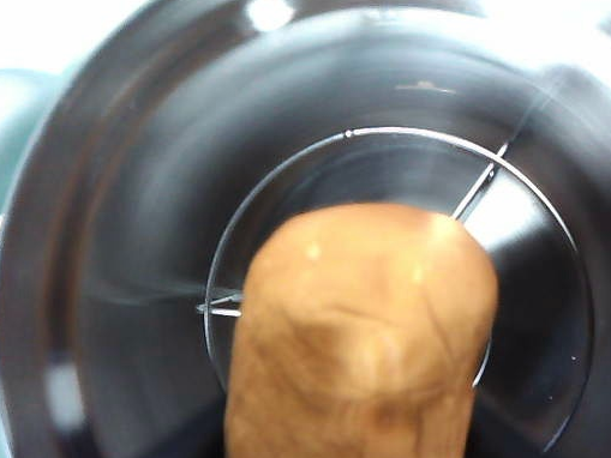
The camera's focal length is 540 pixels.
The orange-brown potato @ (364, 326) lies roughly 46 millimeters from the fingertips.
